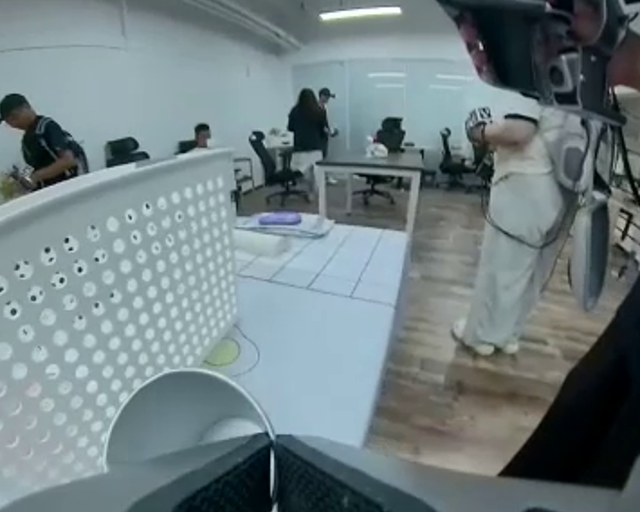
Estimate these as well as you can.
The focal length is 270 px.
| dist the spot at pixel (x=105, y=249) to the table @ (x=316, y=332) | 0.8 ft |
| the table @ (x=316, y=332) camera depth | 1.1 ft |
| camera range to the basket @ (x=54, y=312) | 0.4 ft |
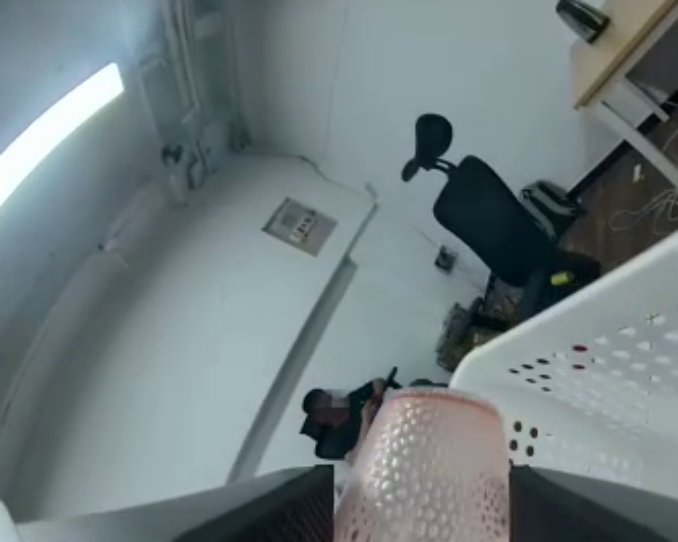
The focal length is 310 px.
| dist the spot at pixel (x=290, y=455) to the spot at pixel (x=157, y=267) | 6.3 ft |
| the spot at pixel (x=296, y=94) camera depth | 8.9 ft |
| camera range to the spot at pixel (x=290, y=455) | 7.1 ft |
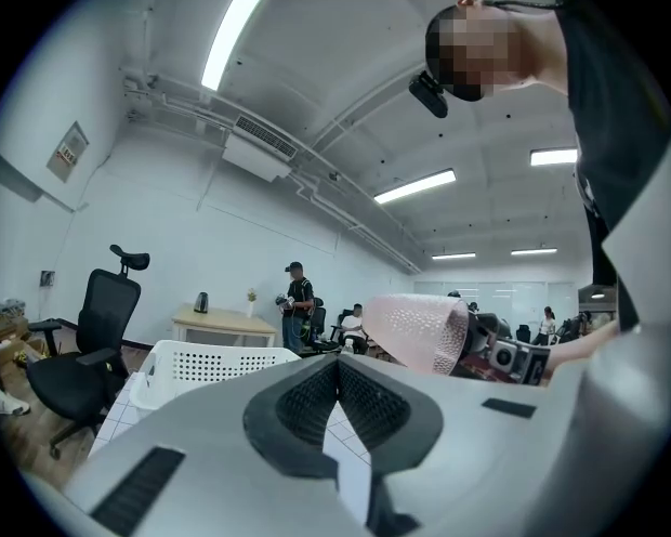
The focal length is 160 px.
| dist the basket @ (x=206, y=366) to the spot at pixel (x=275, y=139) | 8.0 ft |
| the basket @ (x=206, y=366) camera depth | 1.0 ft |
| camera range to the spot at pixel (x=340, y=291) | 11.8 ft |
